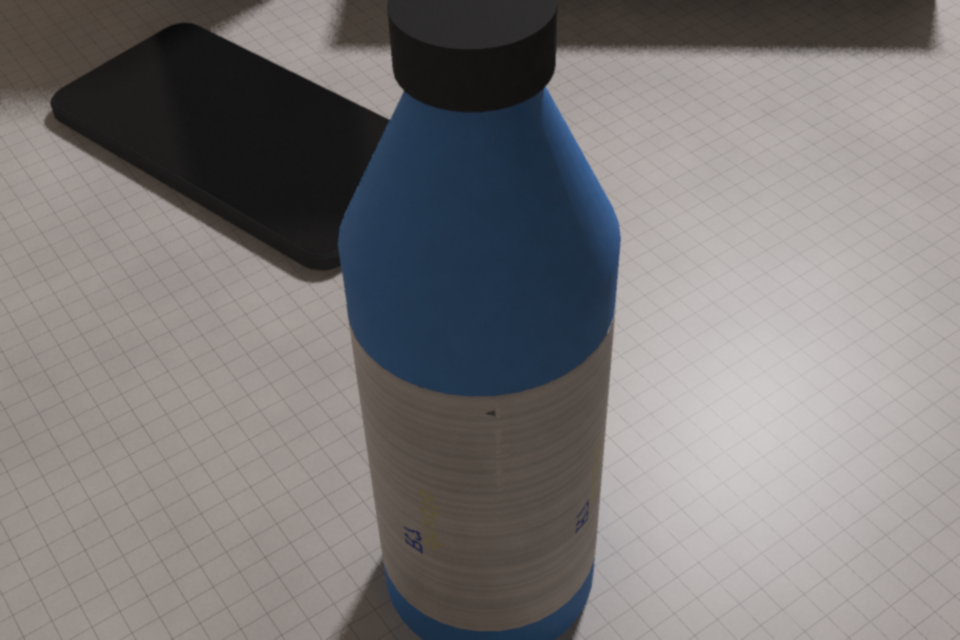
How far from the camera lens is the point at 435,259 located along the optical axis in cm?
23.0

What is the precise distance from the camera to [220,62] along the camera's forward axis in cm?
50.6

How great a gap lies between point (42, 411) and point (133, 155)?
12.1cm

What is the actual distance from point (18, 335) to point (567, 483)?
222 mm

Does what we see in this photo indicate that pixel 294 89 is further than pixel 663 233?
Yes

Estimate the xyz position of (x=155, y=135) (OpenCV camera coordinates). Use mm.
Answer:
(-125, -71, 473)

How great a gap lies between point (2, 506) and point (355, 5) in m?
0.28

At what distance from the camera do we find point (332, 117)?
1.569 feet

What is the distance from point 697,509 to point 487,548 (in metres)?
0.09

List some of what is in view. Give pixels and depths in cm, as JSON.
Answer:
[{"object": "phone", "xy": [231, 135], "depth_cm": 47.2}]

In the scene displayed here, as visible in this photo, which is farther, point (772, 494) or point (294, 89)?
point (294, 89)

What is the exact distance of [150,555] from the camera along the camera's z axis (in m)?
0.35

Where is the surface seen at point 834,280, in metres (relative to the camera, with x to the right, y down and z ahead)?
(0.122, -0.014, 0.421)

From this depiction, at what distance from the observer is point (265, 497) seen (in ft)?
1.19

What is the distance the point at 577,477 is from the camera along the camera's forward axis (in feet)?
0.92

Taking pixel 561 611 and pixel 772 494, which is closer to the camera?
pixel 561 611

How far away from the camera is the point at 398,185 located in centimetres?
23.0

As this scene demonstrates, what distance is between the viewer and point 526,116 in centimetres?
22.2
